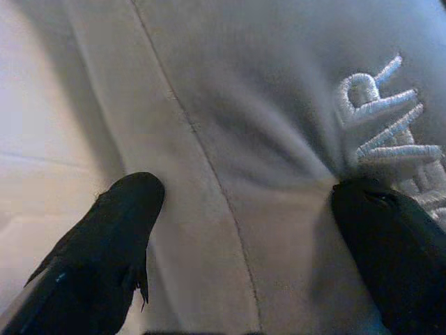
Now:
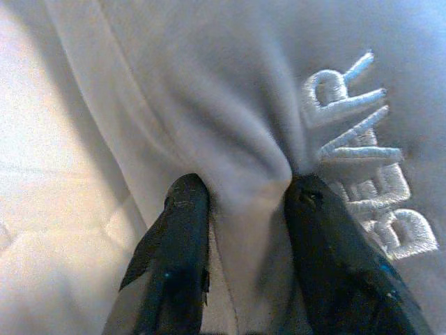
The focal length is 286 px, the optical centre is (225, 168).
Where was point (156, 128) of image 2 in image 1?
[173, 118]
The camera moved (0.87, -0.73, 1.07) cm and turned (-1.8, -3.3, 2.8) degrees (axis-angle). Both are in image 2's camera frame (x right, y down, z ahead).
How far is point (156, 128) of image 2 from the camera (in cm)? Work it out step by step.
In image 1: (173, 118)
Lens distortion: small
With the camera's turn undone = (173, 118) rotated by (1.8, 3.3, -2.8) degrees = (187, 111)
Shift in x = 187 - 156 = 31 px
Pixels from centre = 187 - 225 = -38 px
Depth = (focal length * move right - pixels from centre * move ahead) / shift = (286 * 0.87 - (-38) * 1.07) / 31 = (248.82 - (-40.66)) / 31 = 289.48 / 31 = 9.3 cm
